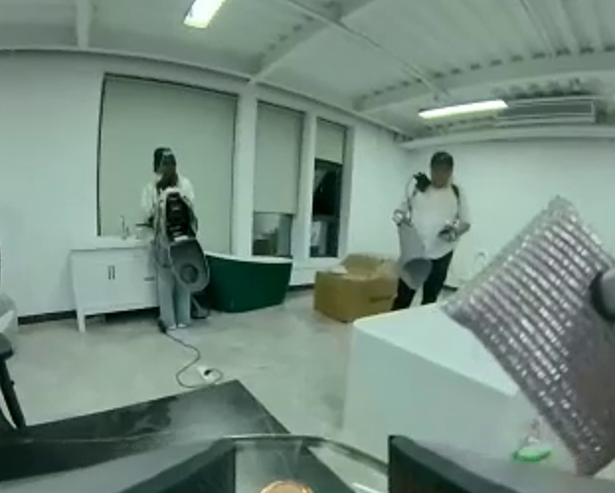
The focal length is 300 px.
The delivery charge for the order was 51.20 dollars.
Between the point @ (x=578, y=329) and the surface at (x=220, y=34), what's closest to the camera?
The point @ (x=578, y=329)
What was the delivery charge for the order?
The delivery charge was 51.20 dollars.
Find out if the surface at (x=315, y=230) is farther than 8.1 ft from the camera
Yes
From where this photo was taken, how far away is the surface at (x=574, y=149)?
10.6 ft
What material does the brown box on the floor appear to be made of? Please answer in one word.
Cardboard
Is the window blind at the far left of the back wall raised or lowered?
The blind is lowered.
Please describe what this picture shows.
The picture shows a white-walled room in which two people wearing equipment stand near a sink cabinet, a dark green tub and a brown box, with dark surfaces and a shiny, textured silver item in the foreground.
